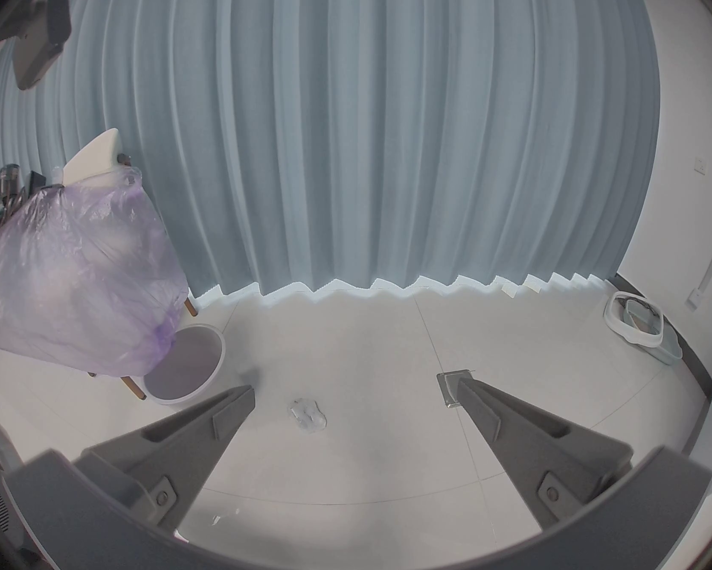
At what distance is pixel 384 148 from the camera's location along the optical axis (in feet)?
2.15

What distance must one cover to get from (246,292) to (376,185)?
76.0cm

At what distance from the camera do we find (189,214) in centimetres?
75.9

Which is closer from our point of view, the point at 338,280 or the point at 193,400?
the point at 193,400

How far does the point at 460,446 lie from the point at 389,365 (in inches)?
12.46

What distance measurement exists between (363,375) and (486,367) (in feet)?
1.33

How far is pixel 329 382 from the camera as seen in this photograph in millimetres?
629

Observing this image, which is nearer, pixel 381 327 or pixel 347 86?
pixel 347 86

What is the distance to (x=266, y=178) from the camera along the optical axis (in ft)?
2.31

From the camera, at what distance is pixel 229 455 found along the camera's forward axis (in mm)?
435

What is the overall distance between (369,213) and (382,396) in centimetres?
58.8

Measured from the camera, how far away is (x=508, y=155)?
0.62m

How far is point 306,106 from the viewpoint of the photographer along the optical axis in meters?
0.54

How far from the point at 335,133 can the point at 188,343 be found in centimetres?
77.8

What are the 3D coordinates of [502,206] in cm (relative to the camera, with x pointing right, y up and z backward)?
(57.6, 30.9, -73.5)

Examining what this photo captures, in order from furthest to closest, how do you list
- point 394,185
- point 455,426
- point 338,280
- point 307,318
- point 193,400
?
point 338,280 → point 307,318 → point 394,185 → point 455,426 → point 193,400

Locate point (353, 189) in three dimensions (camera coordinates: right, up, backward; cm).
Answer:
(-0.9, 32.8, -72.2)

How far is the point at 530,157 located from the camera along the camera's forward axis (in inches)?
23.71

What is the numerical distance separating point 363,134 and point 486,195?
509 millimetres

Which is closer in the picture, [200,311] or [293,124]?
[293,124]

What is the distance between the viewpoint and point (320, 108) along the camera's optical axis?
0.58m

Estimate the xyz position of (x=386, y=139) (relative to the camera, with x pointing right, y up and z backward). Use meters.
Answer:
(0.100, 0.476, -0.637)

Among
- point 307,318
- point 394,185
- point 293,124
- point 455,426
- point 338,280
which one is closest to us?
point 455,426
